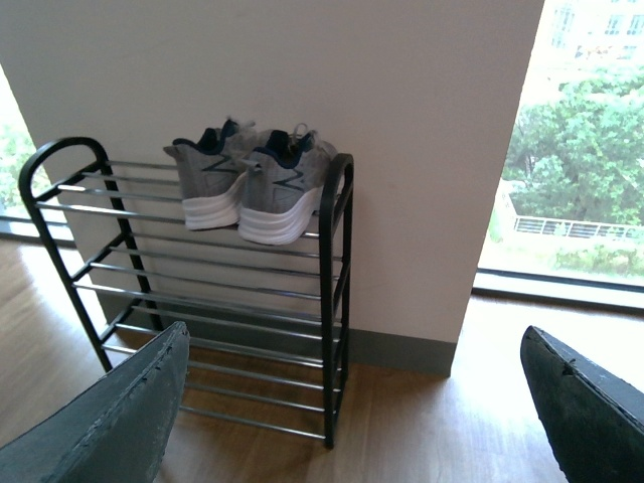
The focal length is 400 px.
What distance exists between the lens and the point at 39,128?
0.666m

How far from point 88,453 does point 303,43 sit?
528 mm

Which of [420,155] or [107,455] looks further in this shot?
[420,155]

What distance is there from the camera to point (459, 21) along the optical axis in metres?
0.462

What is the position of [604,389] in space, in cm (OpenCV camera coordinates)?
(5.3, 2.7, 7.4)

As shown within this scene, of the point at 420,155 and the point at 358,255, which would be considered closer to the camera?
the point at 420,155

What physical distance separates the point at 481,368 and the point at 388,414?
24.3 cm

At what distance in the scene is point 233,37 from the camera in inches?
20.46

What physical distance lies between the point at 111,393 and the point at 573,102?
41.35 inches

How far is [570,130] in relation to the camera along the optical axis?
0.913 m

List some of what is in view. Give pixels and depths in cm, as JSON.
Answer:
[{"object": "sneakers", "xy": [277, 192], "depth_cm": 44.6}]

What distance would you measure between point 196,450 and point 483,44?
31.67 inches

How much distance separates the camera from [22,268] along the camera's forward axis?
45.99 inches

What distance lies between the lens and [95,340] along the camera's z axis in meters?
0.798

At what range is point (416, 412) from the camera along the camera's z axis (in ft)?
2.650

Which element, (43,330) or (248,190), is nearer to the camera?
(248,190)

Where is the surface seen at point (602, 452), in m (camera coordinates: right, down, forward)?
(0.052, 0.038, 0.074)

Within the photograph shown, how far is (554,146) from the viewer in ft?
3.098
